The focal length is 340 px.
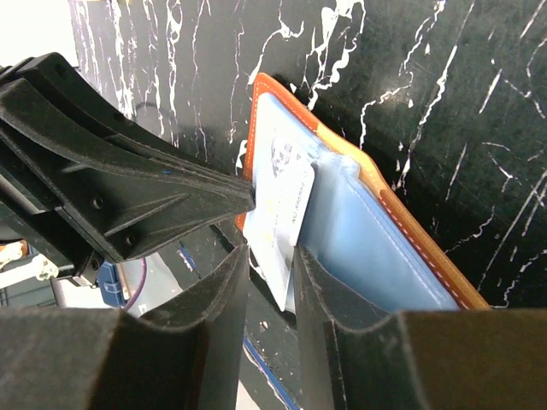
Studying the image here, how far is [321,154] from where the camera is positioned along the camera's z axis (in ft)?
0.408

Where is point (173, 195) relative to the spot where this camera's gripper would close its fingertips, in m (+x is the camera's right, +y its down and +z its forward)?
(-0.052, -0.027, 0.027)

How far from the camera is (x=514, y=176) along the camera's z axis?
0.311 ft

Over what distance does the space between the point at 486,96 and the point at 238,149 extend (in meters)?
0.143

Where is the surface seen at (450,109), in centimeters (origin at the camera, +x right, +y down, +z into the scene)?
(5.6, -3.1, 10.4)

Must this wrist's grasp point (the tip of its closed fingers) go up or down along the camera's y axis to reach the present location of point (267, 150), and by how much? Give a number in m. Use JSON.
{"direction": "up", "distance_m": 0.047}

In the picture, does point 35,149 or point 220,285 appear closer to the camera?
point 220,285

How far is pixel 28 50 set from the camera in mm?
539

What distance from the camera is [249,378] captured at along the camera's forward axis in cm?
28.8

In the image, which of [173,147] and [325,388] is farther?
[173,147]

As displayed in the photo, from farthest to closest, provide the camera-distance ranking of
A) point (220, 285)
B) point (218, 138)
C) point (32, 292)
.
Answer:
point (32, 292)
point (218, 138)
point (220, 285)

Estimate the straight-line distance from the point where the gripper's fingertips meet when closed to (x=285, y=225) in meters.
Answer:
0.014

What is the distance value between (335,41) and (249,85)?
6.6 cm

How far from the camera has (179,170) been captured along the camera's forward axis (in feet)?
0.560

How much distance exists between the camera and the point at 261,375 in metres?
0.266

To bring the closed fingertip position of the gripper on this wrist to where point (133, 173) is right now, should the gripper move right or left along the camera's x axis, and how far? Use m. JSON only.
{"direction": "left", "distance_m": 0.064}

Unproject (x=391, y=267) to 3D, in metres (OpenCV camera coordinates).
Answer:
(0.037, 0.019, 0.104)

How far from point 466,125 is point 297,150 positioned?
5.8cm

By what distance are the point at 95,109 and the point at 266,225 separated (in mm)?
102

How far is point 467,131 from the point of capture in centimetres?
10.2

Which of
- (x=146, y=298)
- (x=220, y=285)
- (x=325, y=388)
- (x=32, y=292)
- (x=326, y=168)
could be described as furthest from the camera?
(x=32, y=292)

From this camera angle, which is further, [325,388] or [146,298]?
[146,298]

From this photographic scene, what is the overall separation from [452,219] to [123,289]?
2.340 feet

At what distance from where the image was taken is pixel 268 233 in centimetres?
17.3

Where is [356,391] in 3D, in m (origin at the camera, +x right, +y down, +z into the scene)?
(0.013, 0.029, 0.052)

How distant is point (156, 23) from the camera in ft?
0.865

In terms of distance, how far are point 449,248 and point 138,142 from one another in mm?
148
